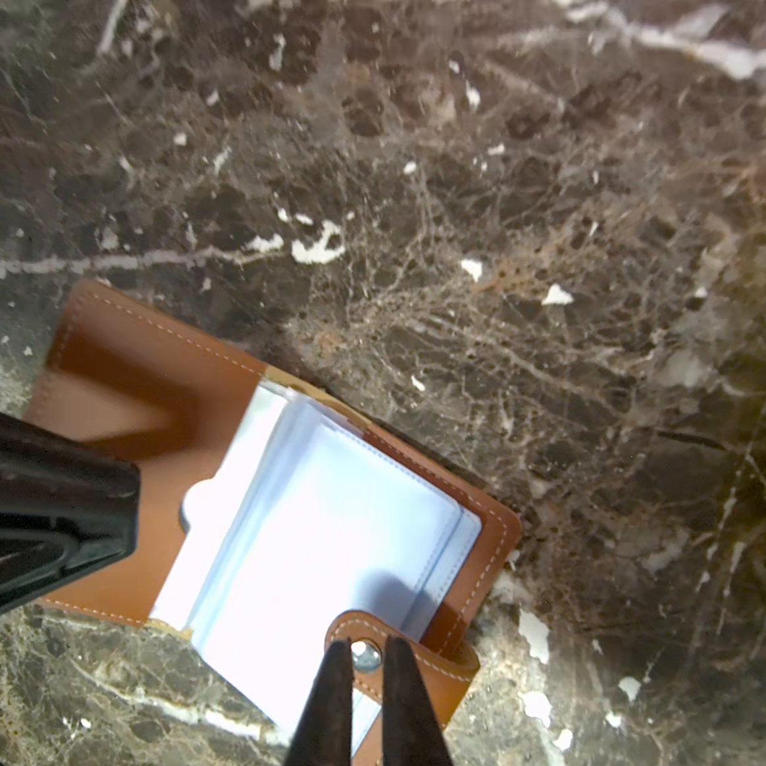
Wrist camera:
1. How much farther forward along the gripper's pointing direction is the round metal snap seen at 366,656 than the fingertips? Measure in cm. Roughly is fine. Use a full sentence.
Along the tool axis, the round metal snap seen at 366,656 sits beyond the tool tip by 2 centimeters.
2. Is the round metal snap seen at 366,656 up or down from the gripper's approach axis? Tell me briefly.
The gripper should go down.
